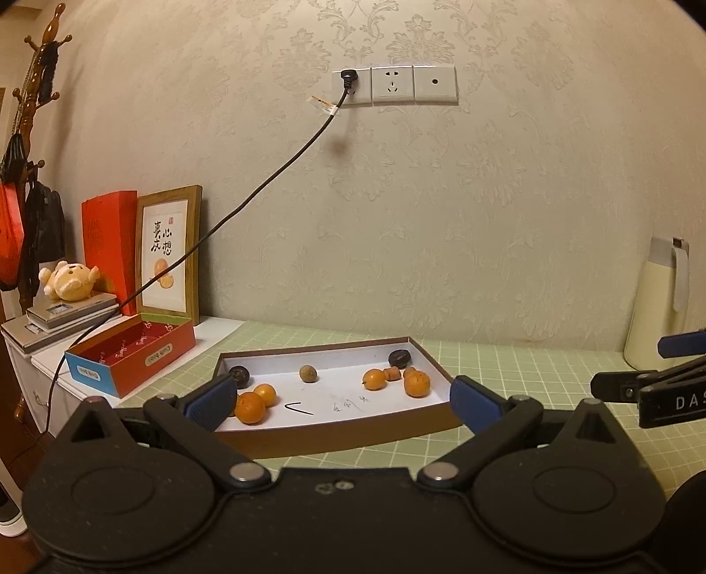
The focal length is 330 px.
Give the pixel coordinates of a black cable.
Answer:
(264, 184)

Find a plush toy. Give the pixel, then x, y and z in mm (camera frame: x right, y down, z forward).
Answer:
(71, 280), at (-783, -53, 691)

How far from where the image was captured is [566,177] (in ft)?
1.683

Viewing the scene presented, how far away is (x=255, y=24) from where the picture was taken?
1.946 ft

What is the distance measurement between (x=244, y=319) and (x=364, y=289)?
32.5cm

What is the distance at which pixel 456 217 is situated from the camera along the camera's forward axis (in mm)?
605

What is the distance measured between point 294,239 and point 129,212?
1.697 feet

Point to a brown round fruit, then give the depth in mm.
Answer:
[307, 373], 497 mm

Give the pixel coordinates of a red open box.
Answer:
(128, 355)

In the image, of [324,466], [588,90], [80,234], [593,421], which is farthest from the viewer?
[80,234]

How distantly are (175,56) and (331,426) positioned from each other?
3.407ft

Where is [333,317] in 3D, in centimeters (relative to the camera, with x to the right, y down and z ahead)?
(-2.9, 4.1, 73.1)

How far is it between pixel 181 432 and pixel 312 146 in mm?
677

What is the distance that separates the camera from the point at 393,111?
0.580m

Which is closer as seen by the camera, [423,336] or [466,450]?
[466,450]

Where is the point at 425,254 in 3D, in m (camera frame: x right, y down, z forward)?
(0.156, -0.087, 0.641)

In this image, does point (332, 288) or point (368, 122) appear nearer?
point (368, 122)

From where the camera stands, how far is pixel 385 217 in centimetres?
64.4

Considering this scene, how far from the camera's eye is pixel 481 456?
65mm

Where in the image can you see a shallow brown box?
[335,435]

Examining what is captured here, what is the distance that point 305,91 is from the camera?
2.019 feet

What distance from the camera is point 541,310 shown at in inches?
23.44

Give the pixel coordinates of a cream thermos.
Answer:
[657,304]
